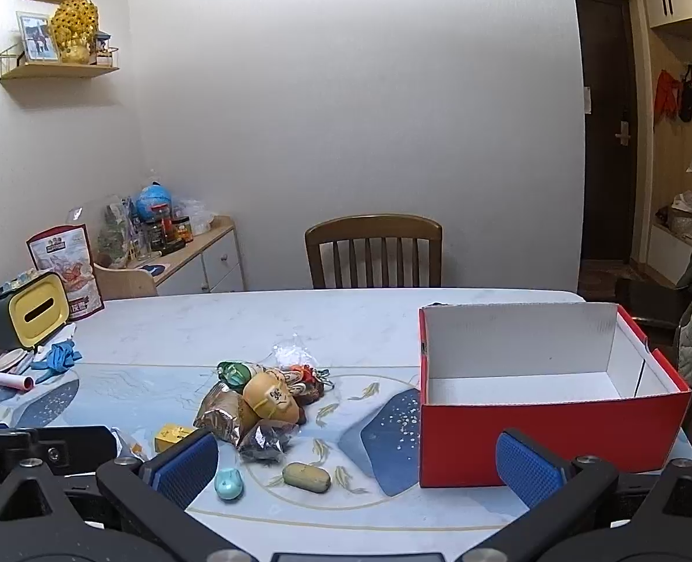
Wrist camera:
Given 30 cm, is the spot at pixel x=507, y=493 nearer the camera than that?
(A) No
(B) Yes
A

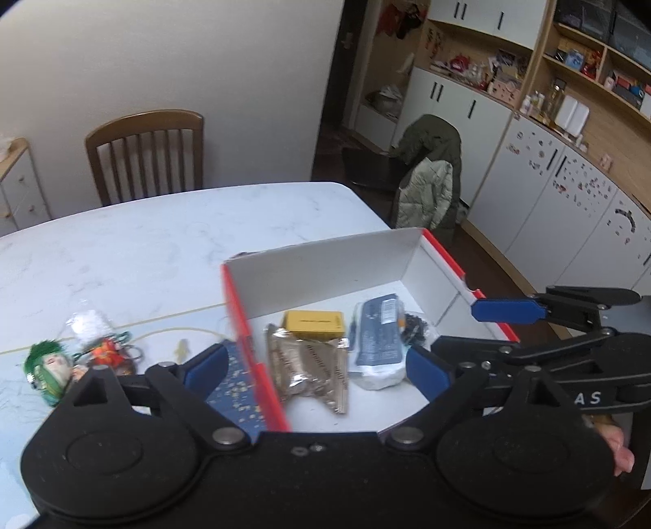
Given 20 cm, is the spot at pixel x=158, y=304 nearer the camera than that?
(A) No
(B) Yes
A

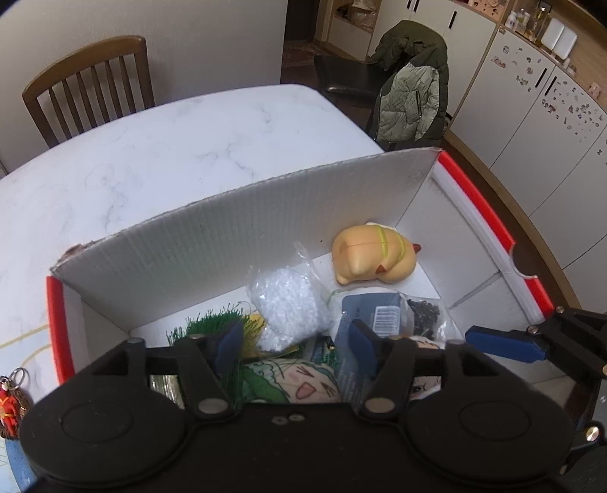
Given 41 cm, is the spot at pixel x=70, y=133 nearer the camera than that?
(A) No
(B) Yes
A

